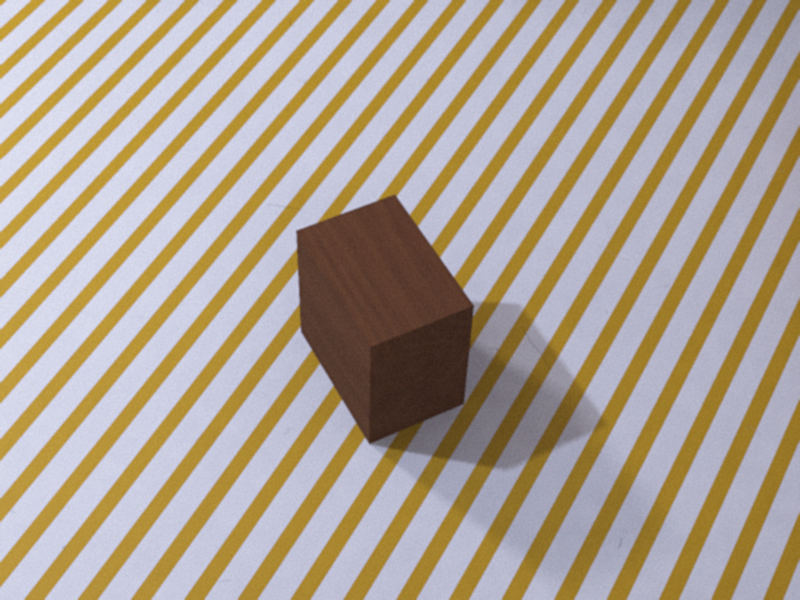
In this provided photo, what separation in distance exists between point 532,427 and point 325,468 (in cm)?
5.7

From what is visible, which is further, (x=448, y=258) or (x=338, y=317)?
(x=448, y=258)

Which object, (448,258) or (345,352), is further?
(448,258)

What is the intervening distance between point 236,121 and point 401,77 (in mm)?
57

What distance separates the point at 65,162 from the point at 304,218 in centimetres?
7.7

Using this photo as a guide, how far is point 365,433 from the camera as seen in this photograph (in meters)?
0.384

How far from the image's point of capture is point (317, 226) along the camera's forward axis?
1.232 feet

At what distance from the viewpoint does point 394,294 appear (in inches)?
14.24

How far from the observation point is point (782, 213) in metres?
0.440

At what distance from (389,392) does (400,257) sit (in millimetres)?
35

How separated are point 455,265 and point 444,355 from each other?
5.9 centimetres

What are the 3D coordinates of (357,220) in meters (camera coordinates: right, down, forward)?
(-0.011, -0.021, 0.377)

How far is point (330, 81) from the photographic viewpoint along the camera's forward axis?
47.3 cm

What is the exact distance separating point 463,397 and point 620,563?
6.1cm

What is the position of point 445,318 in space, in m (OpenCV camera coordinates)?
(0.011, 0.005, 0.358)

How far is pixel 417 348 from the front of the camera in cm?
36.2

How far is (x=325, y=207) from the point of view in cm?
43.7

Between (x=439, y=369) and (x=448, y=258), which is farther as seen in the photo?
(x=448, y=258)

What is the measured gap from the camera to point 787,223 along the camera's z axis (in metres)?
0.438

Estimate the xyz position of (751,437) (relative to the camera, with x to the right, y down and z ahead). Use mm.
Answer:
(94, 37, 388)

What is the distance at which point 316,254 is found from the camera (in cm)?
36.9
